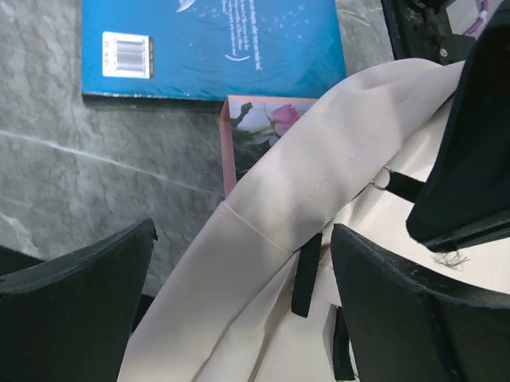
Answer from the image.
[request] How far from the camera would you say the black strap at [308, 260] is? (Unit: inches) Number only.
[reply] 6.3
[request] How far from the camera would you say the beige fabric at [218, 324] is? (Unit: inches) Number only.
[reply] 6.4
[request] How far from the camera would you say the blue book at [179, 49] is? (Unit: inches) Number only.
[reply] 9.4
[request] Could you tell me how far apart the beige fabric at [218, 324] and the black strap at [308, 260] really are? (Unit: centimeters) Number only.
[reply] 5.8
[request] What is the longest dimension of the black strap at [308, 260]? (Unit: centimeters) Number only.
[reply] 4.3
